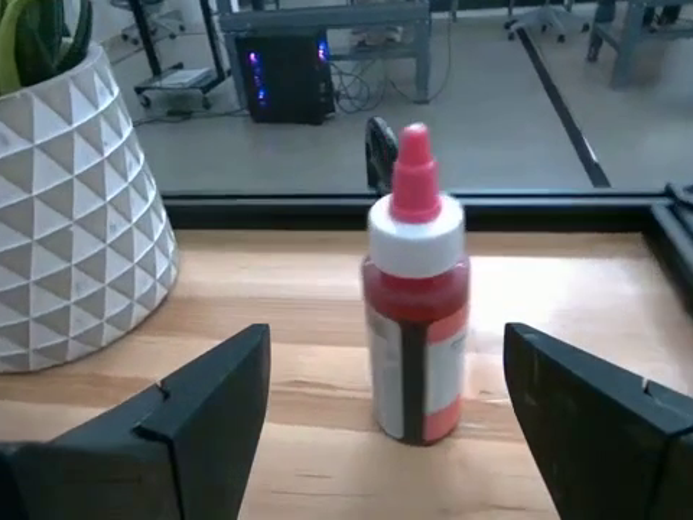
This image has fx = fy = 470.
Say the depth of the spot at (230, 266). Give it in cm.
28.2 cm

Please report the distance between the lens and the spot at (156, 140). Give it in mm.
2753 mm

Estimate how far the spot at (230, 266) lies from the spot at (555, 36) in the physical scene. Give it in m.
3.923 m

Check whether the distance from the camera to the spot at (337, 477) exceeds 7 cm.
yes

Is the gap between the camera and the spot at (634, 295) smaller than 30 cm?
yes

